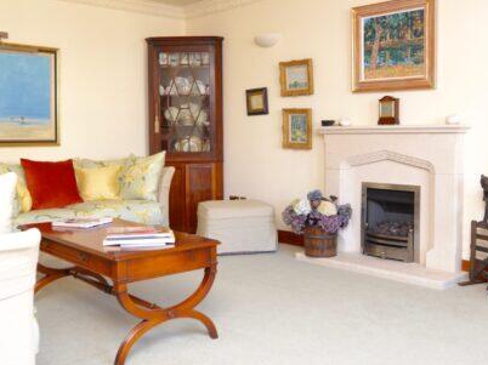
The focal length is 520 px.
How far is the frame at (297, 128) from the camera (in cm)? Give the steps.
Edge pixels: (297, 107), (297, 150)
Real span ~ 39.1 cm
Span in the image = 150 - 107 = 43 px
Depth = focal length * real span / span in the image = 520 * 39.1 / 43 = 472.8 cm
